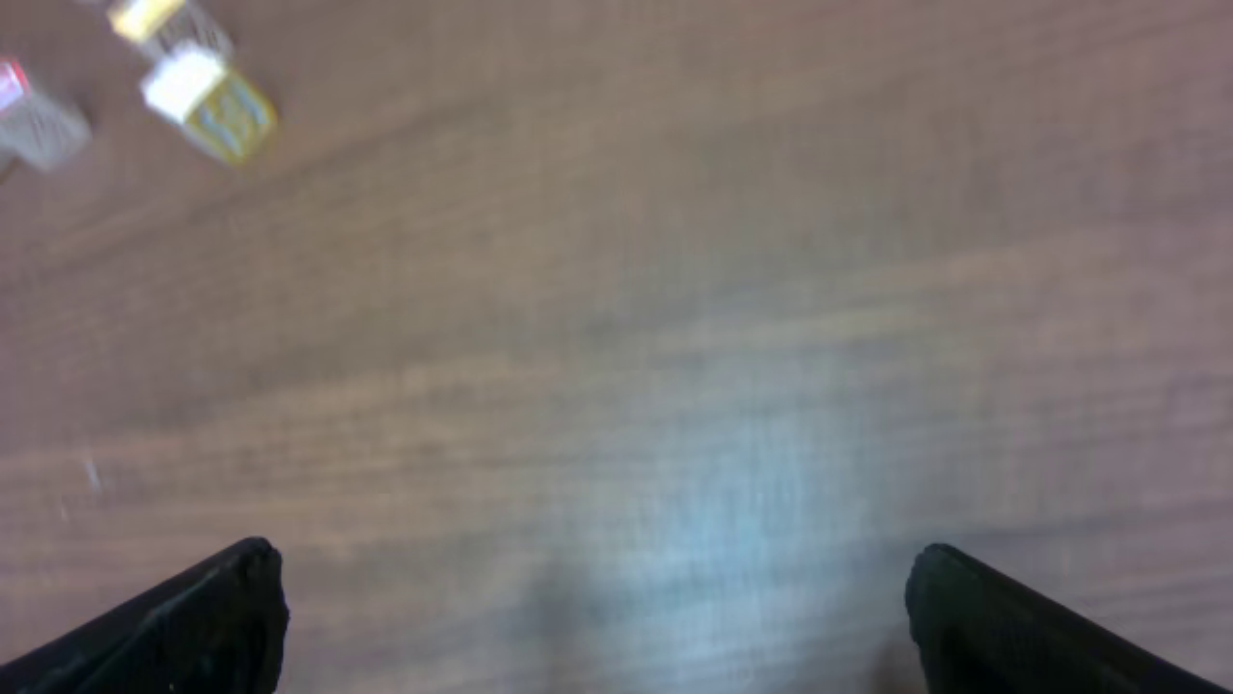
depth at the numbered cube @ [199, 93]: 9.7 inches
object width the numbered cube @ [199, 93]: 1.2 inches
